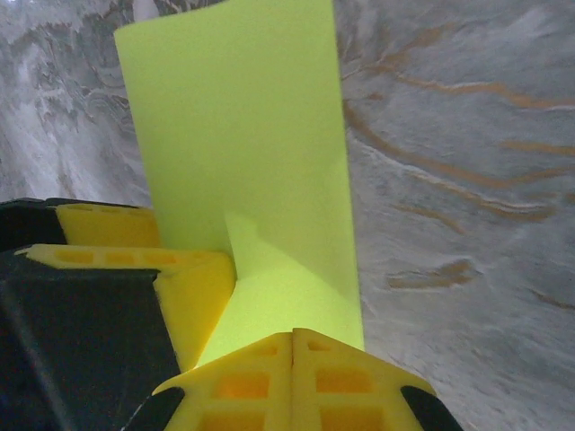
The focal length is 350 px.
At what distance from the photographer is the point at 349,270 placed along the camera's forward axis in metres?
0.106

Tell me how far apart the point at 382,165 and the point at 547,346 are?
0.174 feet

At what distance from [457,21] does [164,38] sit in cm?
10.9

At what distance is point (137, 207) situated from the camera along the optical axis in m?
0.174

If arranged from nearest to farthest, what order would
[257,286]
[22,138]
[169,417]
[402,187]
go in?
1. [169,417]
2. [402,187]
3. [257,286]
4. [22,138]

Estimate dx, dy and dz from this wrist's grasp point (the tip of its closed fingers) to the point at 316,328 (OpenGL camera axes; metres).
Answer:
(0.009, -0.004, -0.029)

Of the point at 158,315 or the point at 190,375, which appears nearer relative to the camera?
the point at 190,375

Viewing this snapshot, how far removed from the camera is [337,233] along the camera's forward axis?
105 millimetres

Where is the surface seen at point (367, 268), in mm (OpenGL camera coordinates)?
(23, -15, -101)

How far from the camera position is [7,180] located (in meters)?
0.530

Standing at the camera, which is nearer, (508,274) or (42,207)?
(508,274)

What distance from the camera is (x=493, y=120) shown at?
0.069m

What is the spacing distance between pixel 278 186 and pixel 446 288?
5.9 centimetres

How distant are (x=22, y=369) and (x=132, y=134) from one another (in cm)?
12.6

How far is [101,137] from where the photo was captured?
215 millimetres

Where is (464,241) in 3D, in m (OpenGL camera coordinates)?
(0.040, -0.006, -0.080)

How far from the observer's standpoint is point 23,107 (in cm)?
33.2

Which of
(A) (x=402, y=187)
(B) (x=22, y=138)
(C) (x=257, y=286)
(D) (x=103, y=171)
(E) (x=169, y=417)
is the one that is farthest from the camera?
(B) (x=22, y=138)

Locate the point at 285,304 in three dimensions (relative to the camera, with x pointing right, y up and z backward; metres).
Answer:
(-0.001, -0.033, -0.130)

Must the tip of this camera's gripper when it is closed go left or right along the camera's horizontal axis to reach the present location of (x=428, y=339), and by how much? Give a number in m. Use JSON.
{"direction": "right", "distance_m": 0.036}

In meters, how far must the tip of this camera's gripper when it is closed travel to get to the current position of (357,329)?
0.027

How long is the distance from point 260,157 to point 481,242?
0.232ft

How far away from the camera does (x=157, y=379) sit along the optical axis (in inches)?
4.01

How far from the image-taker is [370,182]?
9.2cm

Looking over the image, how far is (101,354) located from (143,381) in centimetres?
1.5

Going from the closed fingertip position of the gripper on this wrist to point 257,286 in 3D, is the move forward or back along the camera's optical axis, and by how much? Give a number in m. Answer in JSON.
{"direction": "forward", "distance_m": 0.042}

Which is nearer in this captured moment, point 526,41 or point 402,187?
point 526,41
